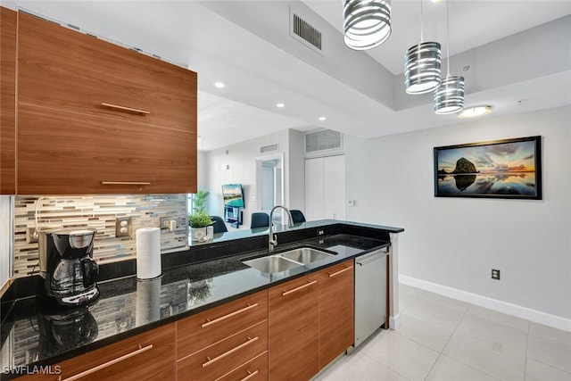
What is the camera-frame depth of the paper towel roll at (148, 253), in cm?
143.8
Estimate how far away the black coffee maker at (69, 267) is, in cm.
114.6
